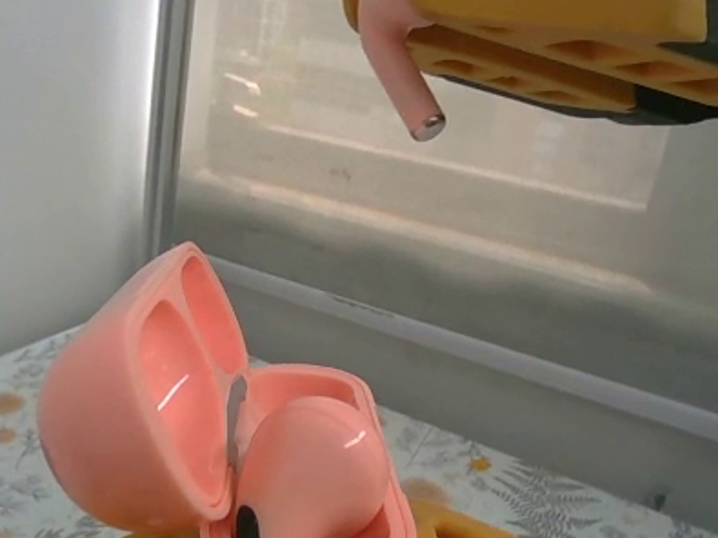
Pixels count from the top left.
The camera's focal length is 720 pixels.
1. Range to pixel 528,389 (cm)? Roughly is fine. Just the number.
83
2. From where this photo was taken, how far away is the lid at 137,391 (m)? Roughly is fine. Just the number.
0.06
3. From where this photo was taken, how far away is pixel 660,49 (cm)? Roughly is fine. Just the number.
10
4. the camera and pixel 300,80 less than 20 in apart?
No
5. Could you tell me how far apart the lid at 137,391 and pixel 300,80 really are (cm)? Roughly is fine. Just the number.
82
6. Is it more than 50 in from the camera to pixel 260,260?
No
